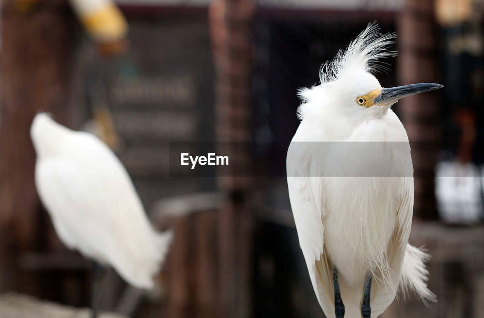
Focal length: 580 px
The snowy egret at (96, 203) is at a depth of 0.75 meters.
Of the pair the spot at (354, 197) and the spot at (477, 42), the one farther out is the spot at (477, 42).
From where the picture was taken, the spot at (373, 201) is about 0.51 meters away.
